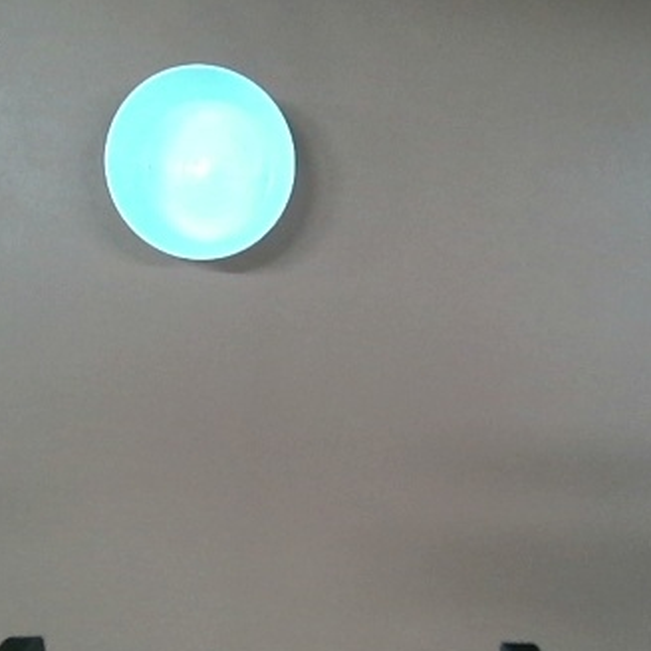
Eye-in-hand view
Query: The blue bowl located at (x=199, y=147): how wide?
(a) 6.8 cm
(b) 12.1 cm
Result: b
